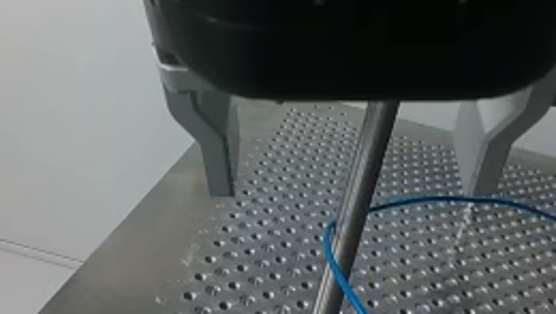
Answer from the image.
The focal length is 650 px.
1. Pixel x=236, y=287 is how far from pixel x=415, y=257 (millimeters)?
142 millimeters
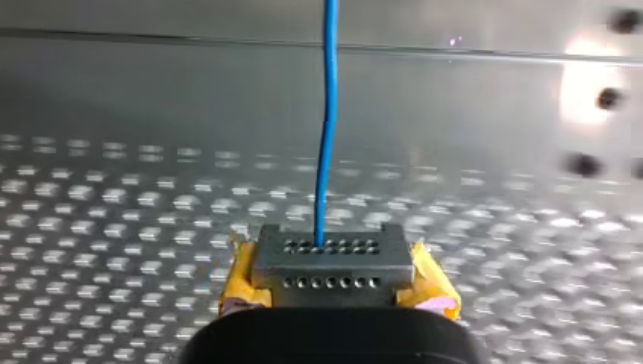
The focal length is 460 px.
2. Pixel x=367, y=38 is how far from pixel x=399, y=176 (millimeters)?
65 millimeters
